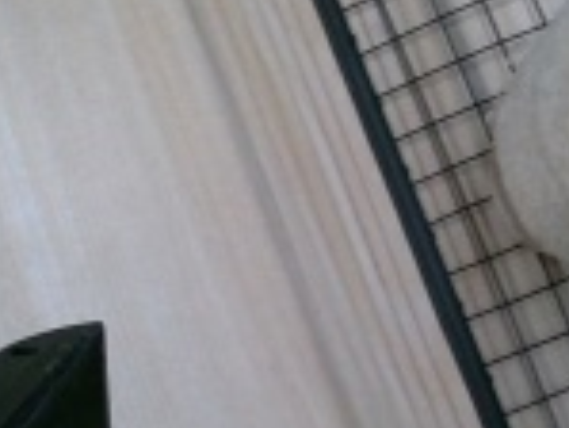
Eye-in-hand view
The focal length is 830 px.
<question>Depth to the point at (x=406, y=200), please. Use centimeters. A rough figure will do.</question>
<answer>Somewhere near 22 cm.</answer>
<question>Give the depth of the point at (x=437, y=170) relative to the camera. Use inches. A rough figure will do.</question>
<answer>I'd say 9 in.</answer>
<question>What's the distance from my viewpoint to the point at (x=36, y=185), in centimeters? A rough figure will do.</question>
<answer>24 cm, roughly.</answer>
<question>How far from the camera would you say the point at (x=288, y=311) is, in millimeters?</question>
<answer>It's 227 mm away.</answer>
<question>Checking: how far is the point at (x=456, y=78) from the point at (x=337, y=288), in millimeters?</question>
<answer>Estimated: 67 mm.</answer>
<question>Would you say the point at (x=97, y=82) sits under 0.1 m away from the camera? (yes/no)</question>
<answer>No</answer>
